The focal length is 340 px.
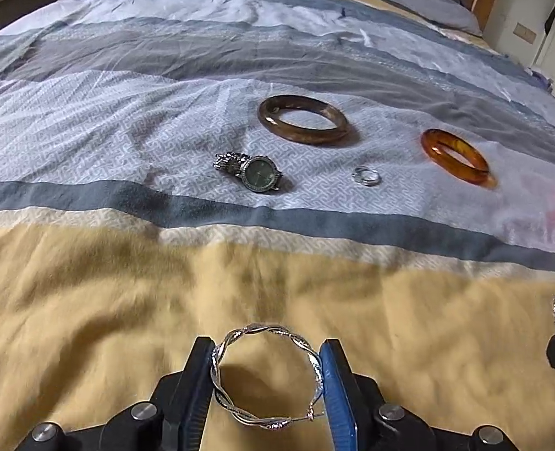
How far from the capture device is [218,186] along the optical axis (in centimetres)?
20.6

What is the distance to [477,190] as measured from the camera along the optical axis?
10.39 inches

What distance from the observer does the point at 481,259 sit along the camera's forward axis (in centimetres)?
20.2

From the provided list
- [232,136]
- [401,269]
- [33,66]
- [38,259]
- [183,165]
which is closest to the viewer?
[38,259]

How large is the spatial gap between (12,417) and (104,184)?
14.1 centimetres

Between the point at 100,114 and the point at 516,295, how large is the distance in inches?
13.43

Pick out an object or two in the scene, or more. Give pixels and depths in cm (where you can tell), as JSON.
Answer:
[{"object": "amber bangle", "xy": [459, 157]}, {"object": "small ring", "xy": [366, 175]}, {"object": "watch", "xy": [255, 171], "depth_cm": 21.8}, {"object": "bedspread", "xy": [40, 315], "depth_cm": 12.5}, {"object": "dark brown bangle", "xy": [305, 119]}]

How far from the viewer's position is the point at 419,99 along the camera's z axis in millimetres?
381

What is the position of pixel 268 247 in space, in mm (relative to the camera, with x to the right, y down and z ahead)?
(-5, 12, 178)

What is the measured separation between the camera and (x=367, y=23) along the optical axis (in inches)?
28.75

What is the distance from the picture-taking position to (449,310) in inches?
6.60

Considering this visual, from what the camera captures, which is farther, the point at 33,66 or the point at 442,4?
the point at 442,4

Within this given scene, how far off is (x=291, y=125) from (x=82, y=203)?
0.157 meters

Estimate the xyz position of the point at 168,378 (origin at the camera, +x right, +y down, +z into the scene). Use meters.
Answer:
(-0.033, 0.045, 0.090)

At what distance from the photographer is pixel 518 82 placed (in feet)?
2.581

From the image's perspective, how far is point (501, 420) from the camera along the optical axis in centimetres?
12.0

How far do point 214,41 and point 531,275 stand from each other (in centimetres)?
44.0
